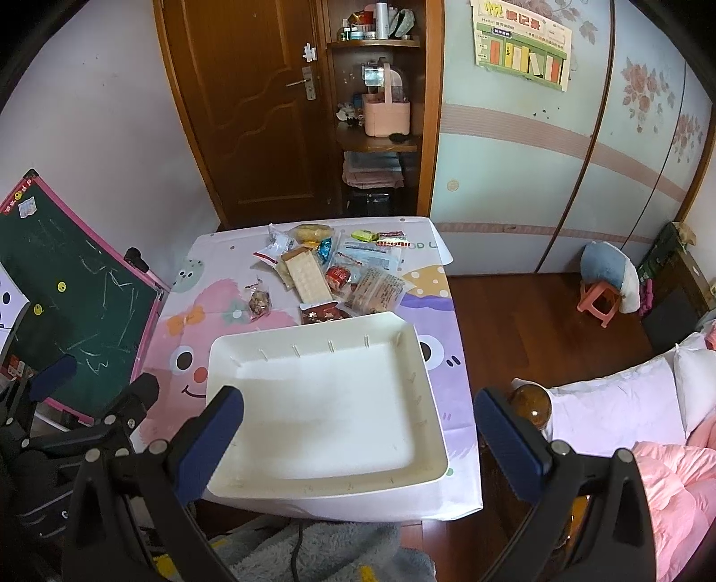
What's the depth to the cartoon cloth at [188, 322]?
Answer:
It's about 21 inches away.
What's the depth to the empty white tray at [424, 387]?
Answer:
It's about 14 inches away.
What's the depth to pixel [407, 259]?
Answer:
It's about 23 inches away.
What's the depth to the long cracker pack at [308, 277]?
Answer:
It's about 20 inches away.
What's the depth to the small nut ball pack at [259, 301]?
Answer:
It's about 20 inches away.
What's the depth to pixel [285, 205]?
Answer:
It's about 66 inches away.
